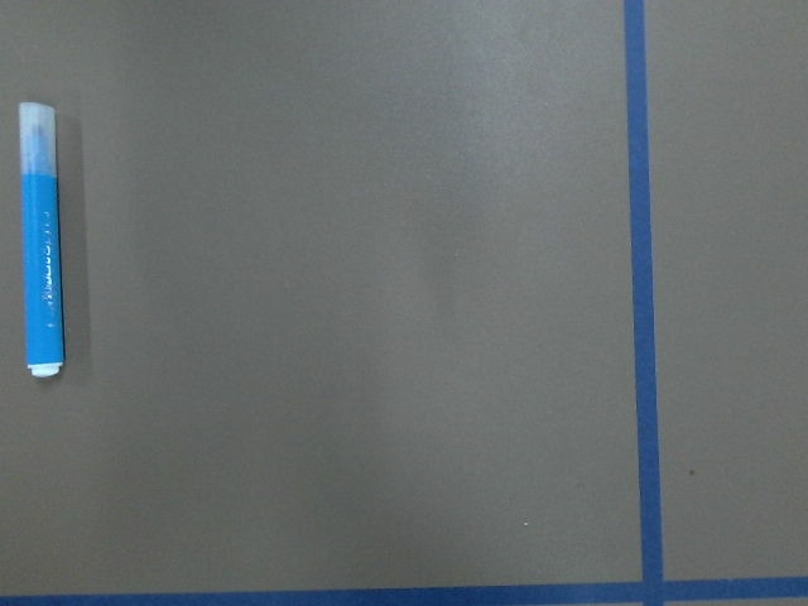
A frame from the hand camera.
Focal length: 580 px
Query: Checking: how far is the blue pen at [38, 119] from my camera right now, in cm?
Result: 28.6 cm from the camera.
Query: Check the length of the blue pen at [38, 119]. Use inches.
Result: Roughly 5.3 in.
